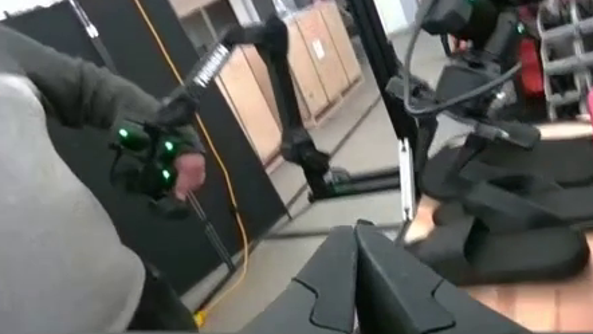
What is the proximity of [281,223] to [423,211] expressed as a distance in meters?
2.218

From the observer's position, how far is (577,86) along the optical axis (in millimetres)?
2128

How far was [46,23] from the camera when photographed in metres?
2.097

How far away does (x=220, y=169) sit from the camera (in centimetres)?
274.8

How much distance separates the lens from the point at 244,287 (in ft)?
7.959

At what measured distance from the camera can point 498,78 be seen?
0.490 metres

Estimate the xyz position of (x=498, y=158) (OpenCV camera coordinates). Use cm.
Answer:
(35.2, -1.4, 74.3)

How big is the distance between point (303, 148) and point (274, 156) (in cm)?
294.2

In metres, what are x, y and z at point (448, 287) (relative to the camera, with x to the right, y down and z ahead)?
(0.025, 0.020, 0.069)

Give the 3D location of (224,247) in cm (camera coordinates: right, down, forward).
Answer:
(-44.5, 50.2, 271.3)

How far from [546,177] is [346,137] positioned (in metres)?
3.237

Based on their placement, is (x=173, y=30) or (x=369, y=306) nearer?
(x=369, y=306)

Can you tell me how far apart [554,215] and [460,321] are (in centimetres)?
62.3

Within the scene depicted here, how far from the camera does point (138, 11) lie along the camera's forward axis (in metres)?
2.431

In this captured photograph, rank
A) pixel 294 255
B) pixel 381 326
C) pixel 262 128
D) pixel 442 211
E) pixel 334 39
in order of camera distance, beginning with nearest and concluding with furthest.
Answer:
1. pixel 381 326
2. pixel 442 211
3. pixel 294 255
4. pixel 262 128
5. pixel 334 39

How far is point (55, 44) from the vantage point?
2115mm

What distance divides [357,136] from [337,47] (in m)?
1.572

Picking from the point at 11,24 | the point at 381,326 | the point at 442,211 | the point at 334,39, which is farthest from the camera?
the point at 334,39

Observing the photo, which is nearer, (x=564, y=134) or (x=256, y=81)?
(x=564, y=134)

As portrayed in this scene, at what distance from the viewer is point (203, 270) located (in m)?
2.622

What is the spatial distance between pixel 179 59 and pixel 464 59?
2.304m

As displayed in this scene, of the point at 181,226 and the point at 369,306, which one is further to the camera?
the point at 181,226

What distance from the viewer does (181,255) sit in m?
2.542
